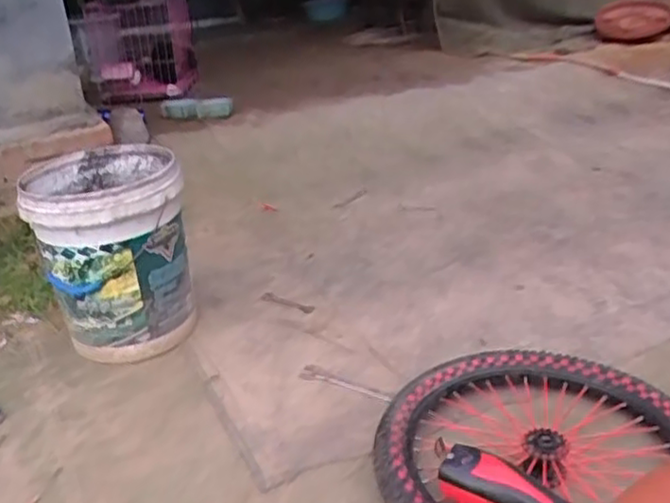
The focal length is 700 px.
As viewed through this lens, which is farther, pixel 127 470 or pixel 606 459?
pixel 127 470

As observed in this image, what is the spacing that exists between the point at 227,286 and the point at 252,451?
61.7 cm

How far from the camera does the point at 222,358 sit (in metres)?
1.373

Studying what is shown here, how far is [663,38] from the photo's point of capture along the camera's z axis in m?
2.378

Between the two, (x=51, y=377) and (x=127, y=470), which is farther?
(x=51, y=377)

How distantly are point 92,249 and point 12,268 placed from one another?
62.7 cm

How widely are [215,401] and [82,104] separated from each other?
3.735ft

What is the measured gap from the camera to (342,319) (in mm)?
1487

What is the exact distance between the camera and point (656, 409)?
41.80 inches

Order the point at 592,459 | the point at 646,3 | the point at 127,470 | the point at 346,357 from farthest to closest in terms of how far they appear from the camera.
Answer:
the point at 646,3 > the point at 346,357 > the point at 127,470 > the point at 592,459

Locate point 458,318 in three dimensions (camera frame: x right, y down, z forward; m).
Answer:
(0.251, 0.135, 1.420)

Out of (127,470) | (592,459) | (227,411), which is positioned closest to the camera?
(592,459)

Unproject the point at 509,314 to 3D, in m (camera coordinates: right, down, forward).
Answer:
(0.349, 0.125, 1.398)

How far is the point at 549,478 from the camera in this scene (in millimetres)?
987

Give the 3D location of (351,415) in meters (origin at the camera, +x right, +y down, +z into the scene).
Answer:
(0.028, 0.283, 1.212)

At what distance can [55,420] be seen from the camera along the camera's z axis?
1257 millimetres

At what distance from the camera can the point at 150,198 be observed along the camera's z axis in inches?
50.55

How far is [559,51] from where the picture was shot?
7.679 ft

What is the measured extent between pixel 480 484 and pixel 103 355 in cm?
83.6

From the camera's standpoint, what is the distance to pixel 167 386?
1.347 meters

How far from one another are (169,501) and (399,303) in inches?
25.76

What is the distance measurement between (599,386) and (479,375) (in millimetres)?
194

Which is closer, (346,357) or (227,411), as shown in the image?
(227,411)
